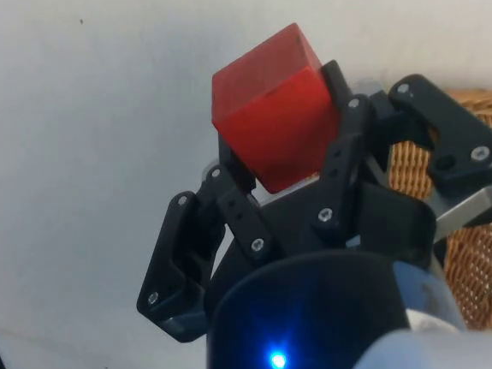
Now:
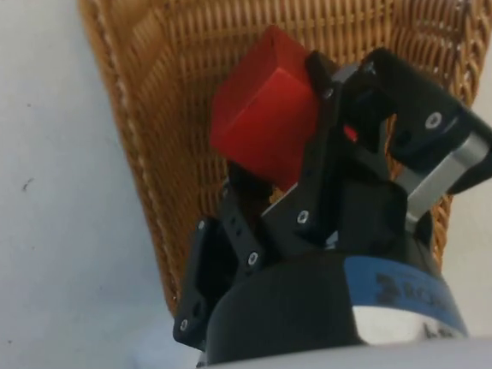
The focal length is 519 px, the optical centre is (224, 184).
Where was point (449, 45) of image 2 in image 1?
out of view
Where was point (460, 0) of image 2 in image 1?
out of view
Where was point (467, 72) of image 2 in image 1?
out of view
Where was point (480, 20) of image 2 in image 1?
out of view
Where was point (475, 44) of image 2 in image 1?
out of view
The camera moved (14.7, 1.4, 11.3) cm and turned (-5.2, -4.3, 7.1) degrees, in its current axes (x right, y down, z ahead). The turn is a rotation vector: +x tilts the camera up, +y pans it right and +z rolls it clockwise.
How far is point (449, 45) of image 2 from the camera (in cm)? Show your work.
In image 1: out of view, so can't triangulate
Depth ≈ 27.1 cm
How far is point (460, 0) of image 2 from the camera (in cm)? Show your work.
In image 1: out of view, so can't triangulate
Depth ≈ 25.5 cm
